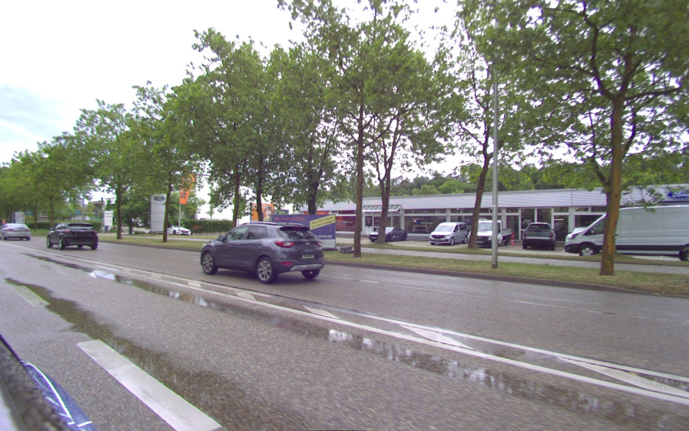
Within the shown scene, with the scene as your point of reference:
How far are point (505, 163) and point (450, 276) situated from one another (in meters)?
12.1

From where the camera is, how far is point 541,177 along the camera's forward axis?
18969 millimetres

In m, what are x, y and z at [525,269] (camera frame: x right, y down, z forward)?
(5.98, 1.71, 11.49)

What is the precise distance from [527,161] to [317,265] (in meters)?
16.8

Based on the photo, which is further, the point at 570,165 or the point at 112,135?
the point at 112,135

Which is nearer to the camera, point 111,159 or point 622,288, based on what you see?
point 622,288

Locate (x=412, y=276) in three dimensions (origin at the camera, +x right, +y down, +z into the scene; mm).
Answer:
(2335, 1907, 11366)

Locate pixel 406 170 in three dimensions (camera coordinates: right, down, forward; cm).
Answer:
(486, -311, 2596)

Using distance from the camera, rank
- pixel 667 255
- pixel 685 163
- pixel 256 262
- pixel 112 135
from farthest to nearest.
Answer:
pixel 112 135 → pixel 667 255 → pixel 685 163 → pixel 256 262

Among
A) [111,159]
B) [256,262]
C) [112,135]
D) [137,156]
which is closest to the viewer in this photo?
[256,262]

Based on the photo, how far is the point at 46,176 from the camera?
96.2 ft

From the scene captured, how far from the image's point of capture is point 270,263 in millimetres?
8531

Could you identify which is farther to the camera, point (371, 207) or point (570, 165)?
point (371, 207)

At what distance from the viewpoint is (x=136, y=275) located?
1006cm

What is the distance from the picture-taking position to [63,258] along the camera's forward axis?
15658 mm

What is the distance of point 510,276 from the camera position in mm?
10409

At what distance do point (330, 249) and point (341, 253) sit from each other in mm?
319

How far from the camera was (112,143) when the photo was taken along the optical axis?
112ft

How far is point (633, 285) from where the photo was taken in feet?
29.4

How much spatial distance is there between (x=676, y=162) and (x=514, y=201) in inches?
633

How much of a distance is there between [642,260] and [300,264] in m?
13.3

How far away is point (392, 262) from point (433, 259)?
2.14m

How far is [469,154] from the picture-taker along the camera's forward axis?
20.9 m
